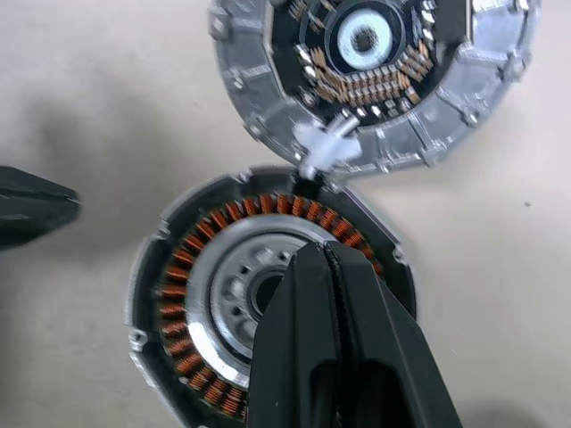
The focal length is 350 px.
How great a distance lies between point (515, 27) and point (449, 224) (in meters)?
0.085

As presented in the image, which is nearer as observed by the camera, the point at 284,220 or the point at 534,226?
the point at 284,220

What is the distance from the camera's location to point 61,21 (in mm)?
190

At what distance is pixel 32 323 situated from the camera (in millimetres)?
133

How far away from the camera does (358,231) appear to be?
13.3 centimetres

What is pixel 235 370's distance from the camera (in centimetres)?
11.1

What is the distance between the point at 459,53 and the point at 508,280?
0.100m

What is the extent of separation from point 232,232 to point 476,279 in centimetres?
10.6

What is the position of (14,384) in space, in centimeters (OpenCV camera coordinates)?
(-9.5, 6.0, 12.5)

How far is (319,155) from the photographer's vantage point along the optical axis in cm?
12.6

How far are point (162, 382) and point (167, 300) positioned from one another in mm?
26

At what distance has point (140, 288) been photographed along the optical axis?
4.49 inches

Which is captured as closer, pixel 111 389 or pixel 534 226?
pixel 111 389

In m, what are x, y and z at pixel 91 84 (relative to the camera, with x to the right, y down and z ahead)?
(-0.095, -0.065, 0.176)

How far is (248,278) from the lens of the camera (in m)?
0.120

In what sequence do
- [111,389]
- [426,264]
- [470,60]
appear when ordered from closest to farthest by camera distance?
[470,60] < [111,389] < [426,264]

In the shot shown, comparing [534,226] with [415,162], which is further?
[534,226]

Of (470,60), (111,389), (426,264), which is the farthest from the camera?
(426,264)

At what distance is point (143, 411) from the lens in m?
0.125

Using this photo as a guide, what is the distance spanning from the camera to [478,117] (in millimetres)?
112

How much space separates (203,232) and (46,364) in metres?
0.075

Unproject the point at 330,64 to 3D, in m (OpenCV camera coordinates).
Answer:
(0.016, -0.049, 0.114)

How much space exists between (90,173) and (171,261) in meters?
0.068
